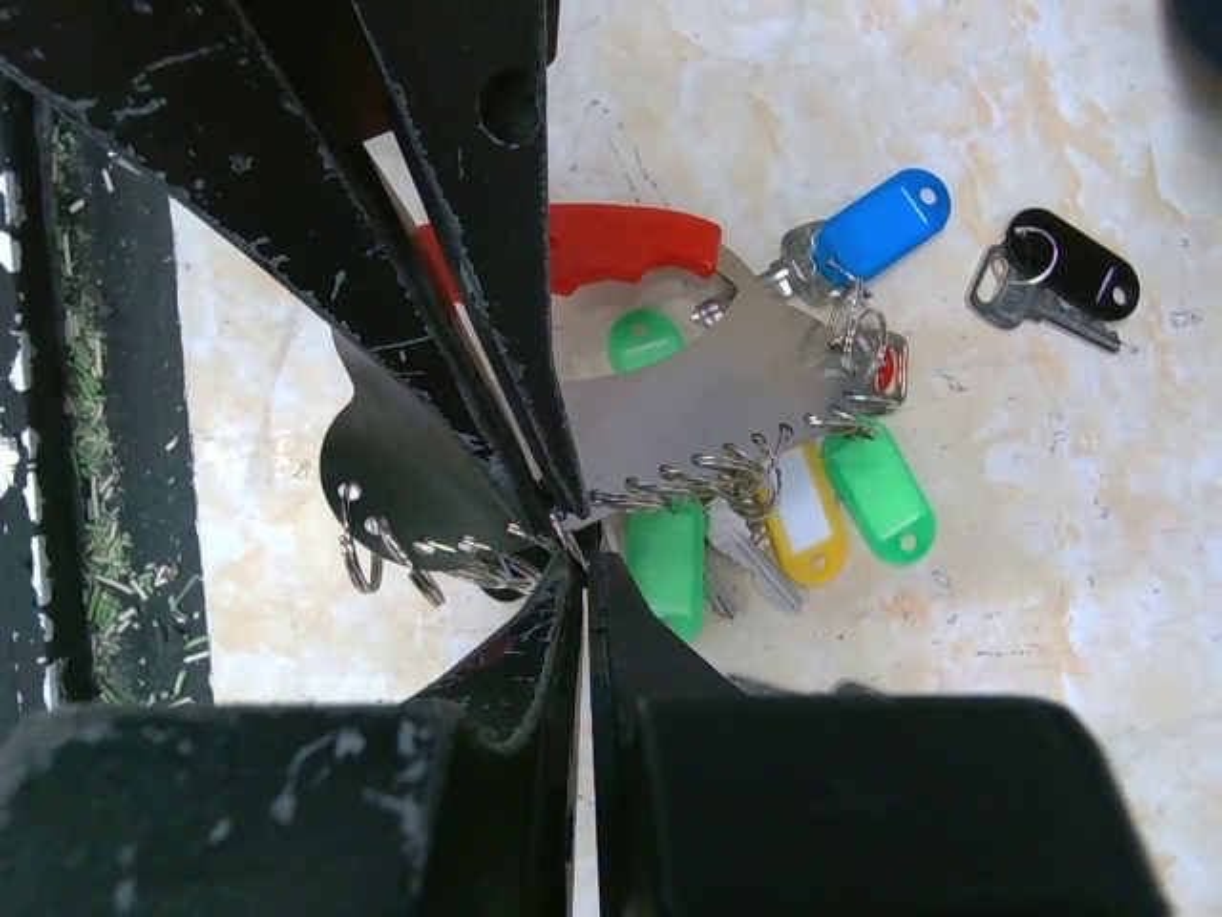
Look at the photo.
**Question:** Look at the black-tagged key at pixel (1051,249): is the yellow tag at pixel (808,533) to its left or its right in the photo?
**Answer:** Left.

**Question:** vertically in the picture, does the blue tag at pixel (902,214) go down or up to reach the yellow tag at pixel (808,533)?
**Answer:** Down.

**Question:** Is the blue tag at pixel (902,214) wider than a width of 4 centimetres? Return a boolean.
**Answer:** False

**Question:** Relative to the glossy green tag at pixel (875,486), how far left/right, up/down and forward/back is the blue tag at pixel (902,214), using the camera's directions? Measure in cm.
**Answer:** Right 0.8 centimetres, up 8.2 centimetres and back 0.1 centimetres.

